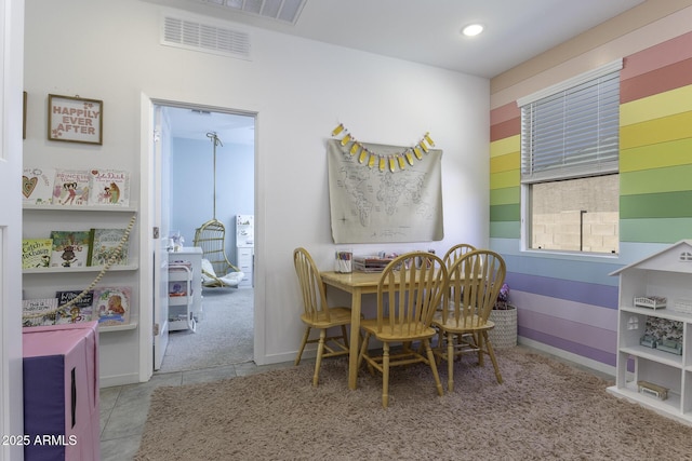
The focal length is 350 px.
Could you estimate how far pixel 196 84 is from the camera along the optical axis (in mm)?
2523

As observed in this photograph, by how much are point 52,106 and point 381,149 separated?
231cm

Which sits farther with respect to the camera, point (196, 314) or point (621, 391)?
point (196, 314)

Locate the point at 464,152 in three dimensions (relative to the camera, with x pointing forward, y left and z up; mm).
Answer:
(3492, -1169, 768)

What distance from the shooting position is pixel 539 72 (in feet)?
10.2

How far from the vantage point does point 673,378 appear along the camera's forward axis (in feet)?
7.02

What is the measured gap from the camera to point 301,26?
2.67 meters

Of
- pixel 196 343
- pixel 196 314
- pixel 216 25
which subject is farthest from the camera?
pixel 196 314

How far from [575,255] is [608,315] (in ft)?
1.59

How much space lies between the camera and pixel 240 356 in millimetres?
2844

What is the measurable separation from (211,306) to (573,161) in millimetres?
4359

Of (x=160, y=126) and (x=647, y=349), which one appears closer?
(x=647, y=349)

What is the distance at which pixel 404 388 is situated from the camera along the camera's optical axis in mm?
2273

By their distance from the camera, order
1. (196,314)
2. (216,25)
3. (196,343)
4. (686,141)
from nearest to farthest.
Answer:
(686,141)
(216,25)
(196,343)
(196,314)

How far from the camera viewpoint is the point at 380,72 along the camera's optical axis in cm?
312

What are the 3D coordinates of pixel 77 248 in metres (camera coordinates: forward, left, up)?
(2.23, 1.70, -0.12)

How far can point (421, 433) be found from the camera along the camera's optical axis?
1778 millimetres

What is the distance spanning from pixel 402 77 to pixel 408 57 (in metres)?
0.17

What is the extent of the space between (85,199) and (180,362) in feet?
4.46

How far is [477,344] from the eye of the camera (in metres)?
2.71

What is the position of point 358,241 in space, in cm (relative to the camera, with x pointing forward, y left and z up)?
(301, -11, -9)

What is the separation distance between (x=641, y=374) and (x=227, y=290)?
521 cm
